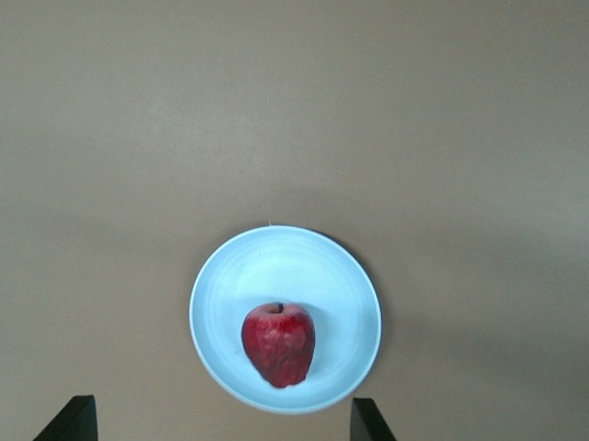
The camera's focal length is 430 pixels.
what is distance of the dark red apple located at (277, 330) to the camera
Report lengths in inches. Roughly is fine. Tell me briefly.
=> The dark red apple located at (277, 330) appears at a camera distance of 16 inches.
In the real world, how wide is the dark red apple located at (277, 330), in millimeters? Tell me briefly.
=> Width-wise, the dark red apple located at (277, 330) comes in at 69 millimeters.
